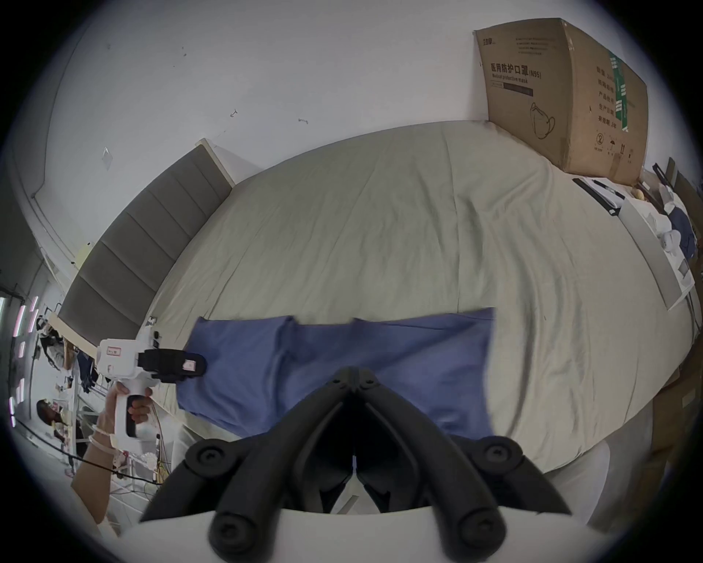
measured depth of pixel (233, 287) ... 0.420 meters
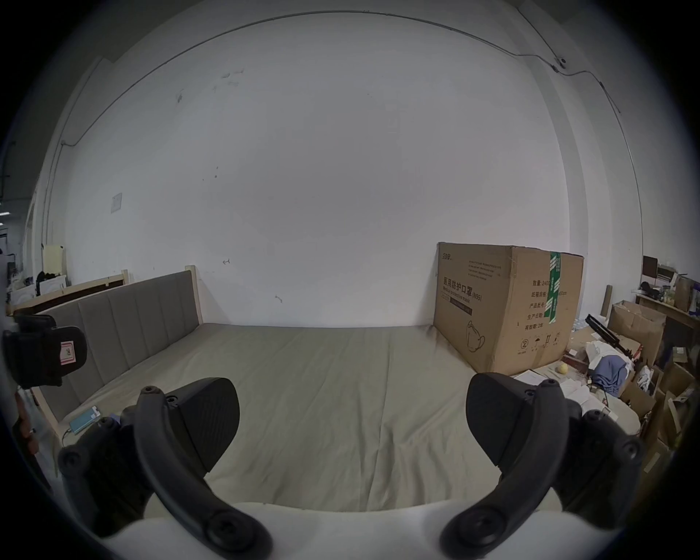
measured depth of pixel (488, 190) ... 1.048 meters
